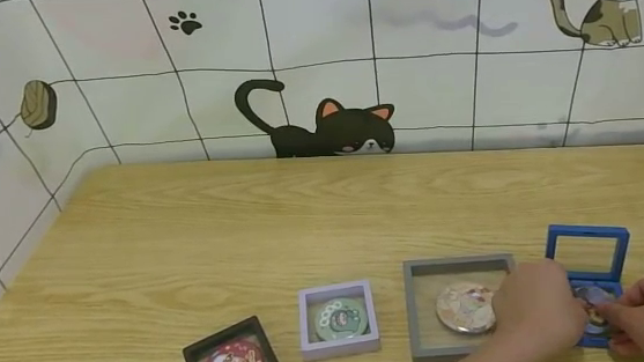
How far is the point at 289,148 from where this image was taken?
2.438 feet

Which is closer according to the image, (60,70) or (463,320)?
(463,320)

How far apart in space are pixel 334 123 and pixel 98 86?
288mm

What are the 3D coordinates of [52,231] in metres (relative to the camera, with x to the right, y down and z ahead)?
(-0.315, 0.063, 0.694)

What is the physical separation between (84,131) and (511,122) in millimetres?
537

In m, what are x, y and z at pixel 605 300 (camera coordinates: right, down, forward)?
(0.248, 0.115, 0.478)

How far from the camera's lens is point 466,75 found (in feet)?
2.08

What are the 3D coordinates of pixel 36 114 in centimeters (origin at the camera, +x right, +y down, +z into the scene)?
(-31.9, -8.6, 64.4)

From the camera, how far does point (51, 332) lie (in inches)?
22.90

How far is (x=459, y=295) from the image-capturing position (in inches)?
20.66

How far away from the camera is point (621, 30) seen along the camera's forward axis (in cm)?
56.5

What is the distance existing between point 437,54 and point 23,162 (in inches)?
18.85

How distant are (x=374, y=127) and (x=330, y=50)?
14.2 cm

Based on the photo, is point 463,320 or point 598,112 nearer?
point 463,320

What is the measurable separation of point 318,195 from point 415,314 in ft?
0.70

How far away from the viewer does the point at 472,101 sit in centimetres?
66.1

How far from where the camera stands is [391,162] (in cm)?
71.2

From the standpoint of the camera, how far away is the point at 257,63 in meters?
0.63

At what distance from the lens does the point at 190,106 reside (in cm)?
69.2

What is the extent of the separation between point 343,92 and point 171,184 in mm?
257
